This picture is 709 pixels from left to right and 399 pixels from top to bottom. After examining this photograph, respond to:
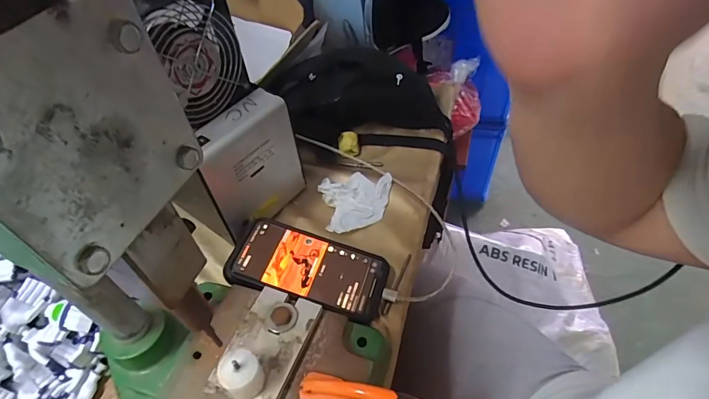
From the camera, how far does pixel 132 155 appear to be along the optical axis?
0.499ft

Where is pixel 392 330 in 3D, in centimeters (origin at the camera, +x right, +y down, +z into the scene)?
(4.0, 13.5, 41.9)

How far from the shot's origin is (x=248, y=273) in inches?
16.87

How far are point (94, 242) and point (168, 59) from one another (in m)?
0.281

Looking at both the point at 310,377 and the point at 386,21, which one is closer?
the point at 310,377

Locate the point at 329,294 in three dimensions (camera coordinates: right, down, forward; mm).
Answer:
(-27, 99, 424)

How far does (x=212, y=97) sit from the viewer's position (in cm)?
42.8

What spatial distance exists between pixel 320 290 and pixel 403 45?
1.931 feet

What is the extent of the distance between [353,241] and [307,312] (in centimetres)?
12.4

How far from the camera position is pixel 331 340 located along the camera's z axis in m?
0.372

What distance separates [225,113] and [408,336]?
33.9cm

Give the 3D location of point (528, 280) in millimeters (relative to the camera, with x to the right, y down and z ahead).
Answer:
(440, 205, 1027)

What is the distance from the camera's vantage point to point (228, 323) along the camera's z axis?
0.393m

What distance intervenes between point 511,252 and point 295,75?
0.716 meters

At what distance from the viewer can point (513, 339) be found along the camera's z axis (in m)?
0.528

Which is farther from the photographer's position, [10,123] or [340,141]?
[340,141]

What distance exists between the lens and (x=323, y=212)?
0.521 metres

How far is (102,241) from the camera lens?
14.9cm

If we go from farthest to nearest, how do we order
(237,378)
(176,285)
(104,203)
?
(237,378), (176,285), (104,203)

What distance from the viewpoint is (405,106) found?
0.595m

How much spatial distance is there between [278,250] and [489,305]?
31.3 cm

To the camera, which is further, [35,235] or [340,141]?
[340,141]

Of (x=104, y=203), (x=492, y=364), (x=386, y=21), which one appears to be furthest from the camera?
(x=386, y=21)
